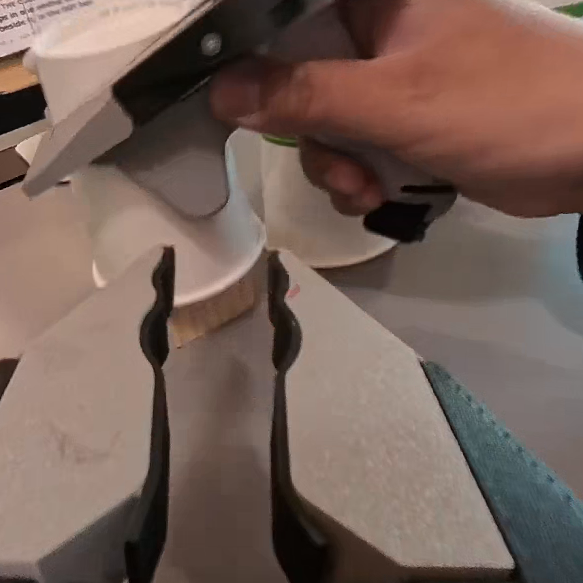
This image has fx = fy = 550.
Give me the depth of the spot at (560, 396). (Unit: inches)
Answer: 9.1 in
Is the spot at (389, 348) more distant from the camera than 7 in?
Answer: no
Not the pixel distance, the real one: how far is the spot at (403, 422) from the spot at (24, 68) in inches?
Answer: 16.3 in
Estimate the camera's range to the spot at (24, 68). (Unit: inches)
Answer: 15.2 in
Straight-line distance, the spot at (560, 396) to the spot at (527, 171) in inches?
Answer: 3.9 in
